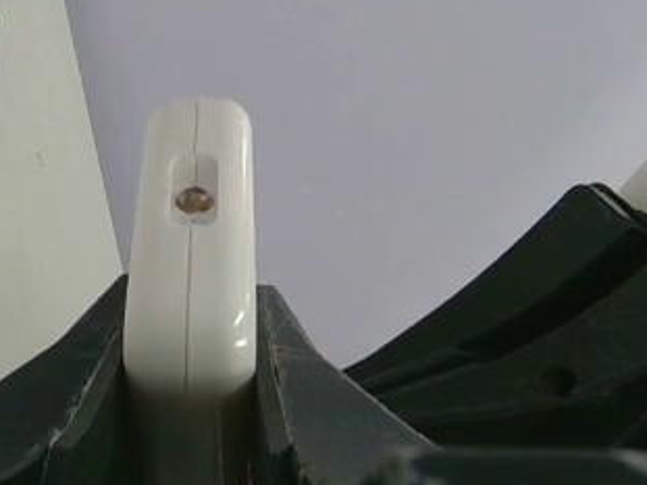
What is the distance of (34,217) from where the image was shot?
0.61 m

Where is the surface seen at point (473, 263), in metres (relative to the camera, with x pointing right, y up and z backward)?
(0.149, -0.020, -0.855)

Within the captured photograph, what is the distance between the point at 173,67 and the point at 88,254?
0.25m

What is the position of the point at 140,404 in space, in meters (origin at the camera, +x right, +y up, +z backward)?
(-0.025, -0.022, -0.112)

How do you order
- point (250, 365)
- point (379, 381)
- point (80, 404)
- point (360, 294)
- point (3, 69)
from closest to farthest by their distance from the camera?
point (80, 404), point (250, 365), point (379, 381), point (3, 69), point (360, 294)

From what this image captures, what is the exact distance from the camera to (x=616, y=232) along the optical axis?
0.23 meters

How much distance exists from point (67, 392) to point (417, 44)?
0.81m

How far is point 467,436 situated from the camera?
212 mm

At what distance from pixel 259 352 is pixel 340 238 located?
739mm

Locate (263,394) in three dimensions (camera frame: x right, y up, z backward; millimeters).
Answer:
(-8, -19, -104)

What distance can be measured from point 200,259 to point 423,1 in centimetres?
80.0

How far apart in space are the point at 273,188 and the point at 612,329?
664mm

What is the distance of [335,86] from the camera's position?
2.833 ft

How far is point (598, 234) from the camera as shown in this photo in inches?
8.97

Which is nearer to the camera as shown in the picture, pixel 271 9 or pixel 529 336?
pixel 529 336

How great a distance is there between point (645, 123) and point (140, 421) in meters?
0.84

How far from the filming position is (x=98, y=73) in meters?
0.86

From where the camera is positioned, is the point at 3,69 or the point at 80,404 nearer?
the point at 80,404

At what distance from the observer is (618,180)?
0.86 metres

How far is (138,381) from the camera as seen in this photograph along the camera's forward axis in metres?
0.11

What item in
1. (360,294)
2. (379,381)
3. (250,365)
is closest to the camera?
(250,365)

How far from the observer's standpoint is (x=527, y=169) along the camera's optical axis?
2.819 feet

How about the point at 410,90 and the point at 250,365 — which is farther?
the point at 410,90
